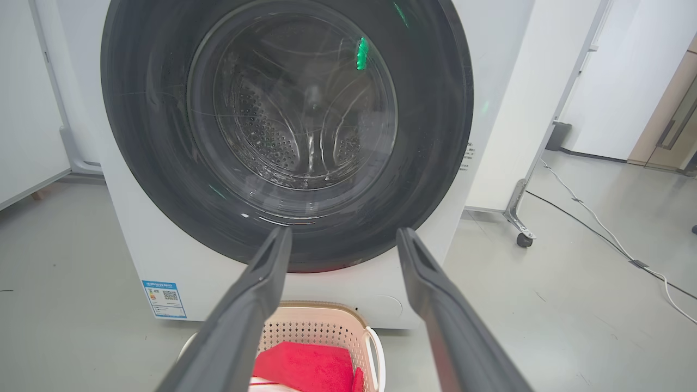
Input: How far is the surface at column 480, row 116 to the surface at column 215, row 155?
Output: 0.345 metres
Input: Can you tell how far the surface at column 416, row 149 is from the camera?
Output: 0.331 metres
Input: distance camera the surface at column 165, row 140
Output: 0.306 metres
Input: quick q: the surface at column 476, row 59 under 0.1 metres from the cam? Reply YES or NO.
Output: NO
